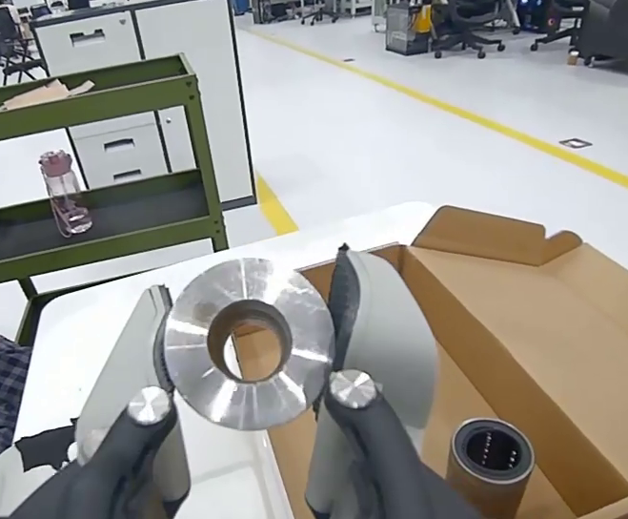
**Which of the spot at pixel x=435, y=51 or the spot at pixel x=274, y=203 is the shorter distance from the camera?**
the spot at pixel x=274, y=203

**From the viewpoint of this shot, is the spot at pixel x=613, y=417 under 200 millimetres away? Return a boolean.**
false

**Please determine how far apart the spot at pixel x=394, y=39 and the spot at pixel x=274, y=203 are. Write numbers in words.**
three thousand three hundred one millimetres

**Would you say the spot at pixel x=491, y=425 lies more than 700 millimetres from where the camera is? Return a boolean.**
false

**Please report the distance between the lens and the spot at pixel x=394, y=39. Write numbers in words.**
four thousand six hundred forty-eight millimetres

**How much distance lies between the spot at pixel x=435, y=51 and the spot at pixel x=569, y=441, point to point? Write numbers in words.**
four thousand seven hundred millimetres

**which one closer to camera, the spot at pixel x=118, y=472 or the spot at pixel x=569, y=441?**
the spot at pixel x=118, y=472

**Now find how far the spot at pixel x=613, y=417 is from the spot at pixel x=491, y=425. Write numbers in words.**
ninety-six millimetres

